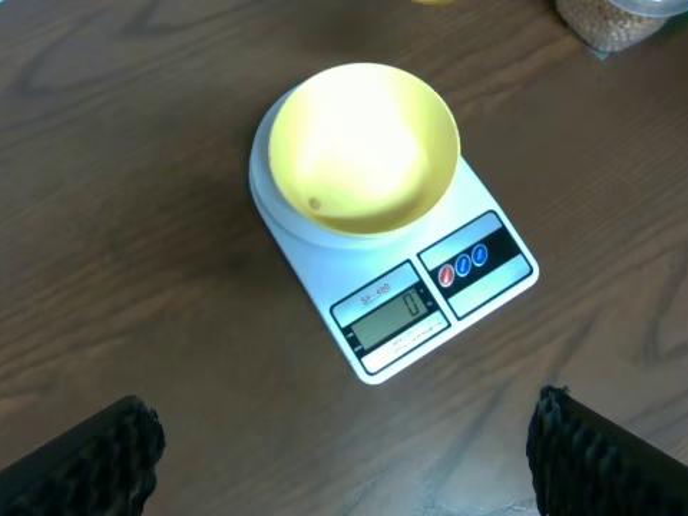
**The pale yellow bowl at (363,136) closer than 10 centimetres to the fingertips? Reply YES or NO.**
NO.

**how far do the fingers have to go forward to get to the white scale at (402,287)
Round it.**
21 centimetres.

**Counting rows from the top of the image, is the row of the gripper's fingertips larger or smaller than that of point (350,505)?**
Smaller.

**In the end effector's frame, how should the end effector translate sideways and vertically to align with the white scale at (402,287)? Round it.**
Right by 4 centimetres, down by 9 centimetres.

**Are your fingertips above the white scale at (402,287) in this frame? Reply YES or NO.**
NO.

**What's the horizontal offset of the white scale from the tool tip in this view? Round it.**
Right by 4 centimetres.

